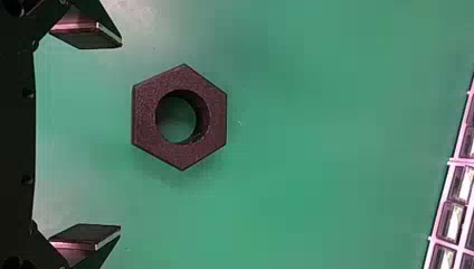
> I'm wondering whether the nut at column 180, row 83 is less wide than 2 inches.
No
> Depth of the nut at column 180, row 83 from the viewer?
219 millimeters
